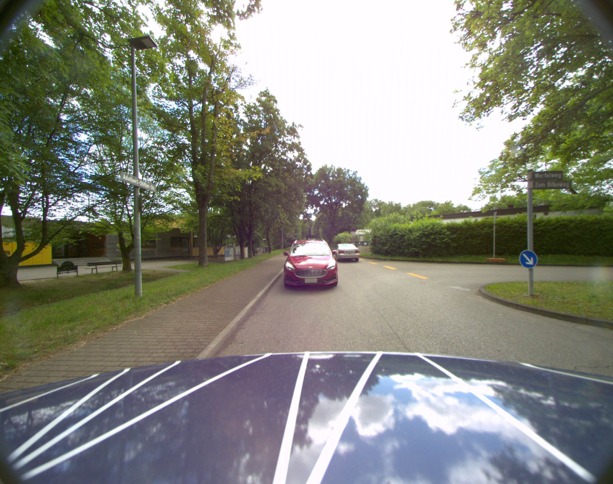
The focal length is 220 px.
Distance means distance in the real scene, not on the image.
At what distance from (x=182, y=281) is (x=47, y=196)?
24.7ft

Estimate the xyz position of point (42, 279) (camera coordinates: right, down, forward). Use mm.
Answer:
(-16736, 2199, 13583)

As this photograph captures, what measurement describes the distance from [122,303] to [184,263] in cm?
2172

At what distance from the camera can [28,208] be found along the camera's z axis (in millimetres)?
10035

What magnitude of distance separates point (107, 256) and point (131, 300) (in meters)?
23.5

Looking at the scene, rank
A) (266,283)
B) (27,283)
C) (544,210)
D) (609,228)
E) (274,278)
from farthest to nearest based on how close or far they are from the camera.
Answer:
(544,210)
(27,283)
(609,228)
(274,278)
(266,283)

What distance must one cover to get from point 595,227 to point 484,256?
5032mm

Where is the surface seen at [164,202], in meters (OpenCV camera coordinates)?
(-10.95, -3.17, 16.44)

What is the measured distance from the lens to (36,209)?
9400 millimetres

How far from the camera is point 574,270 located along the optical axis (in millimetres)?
10673

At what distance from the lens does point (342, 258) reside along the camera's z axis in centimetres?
1493

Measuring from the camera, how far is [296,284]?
6.68m

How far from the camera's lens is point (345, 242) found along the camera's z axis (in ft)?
100

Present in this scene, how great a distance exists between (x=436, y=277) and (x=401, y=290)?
11.0 feet

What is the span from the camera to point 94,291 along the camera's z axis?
10717mm

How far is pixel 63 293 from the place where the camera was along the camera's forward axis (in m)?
10.2

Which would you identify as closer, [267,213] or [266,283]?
[266,283]

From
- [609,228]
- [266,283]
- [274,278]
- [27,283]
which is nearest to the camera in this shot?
[266,283]

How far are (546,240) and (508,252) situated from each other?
5.95 ft

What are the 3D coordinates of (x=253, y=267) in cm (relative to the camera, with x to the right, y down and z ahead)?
(-323, 140, 1281)

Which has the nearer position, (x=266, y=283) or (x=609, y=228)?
(x=266, y=283)

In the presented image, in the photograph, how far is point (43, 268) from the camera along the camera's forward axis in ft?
56.7

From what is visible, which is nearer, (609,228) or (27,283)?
(609,228)
